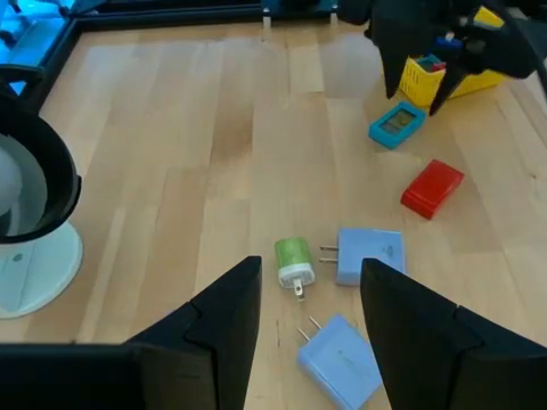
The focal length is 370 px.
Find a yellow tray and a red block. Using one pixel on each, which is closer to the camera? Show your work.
Yellow tray: pixel (421, 81), depth ≈ 41.9 cm
Red block: pixel (430, 189), depth ≈ 35.9 cm
Comparison: 35.9 < 41.9
Answer: red block
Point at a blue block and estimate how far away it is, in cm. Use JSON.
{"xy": [336, 359], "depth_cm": 26.2}
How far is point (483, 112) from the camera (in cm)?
44.4
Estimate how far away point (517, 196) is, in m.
0.369
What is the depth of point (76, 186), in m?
0.274
